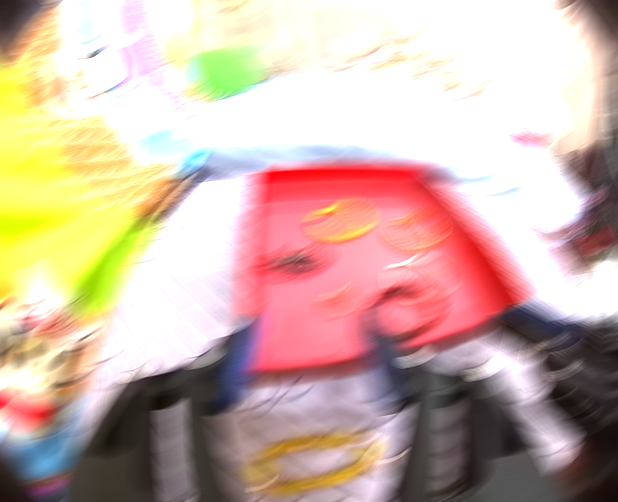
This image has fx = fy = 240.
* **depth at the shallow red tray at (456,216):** 25 cm
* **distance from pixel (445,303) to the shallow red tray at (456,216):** 11 cm
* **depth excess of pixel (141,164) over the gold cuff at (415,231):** 4 cm
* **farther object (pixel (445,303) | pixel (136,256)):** pixel (136,256)
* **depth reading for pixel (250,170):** 44 cm
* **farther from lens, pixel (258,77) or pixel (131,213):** pixel (258,77)
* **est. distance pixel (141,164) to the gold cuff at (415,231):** 45 cm
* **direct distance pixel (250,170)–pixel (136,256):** 27 cm
